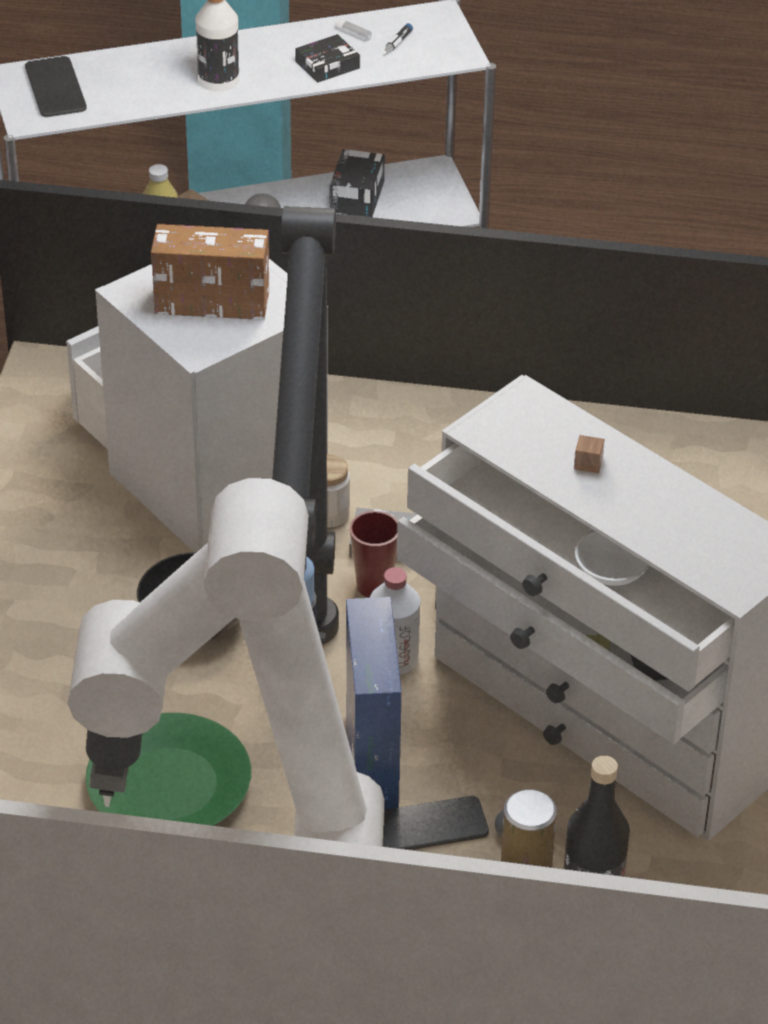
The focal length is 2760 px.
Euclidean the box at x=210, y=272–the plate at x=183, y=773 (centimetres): 68
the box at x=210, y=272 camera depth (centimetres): 374
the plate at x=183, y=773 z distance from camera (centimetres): 364
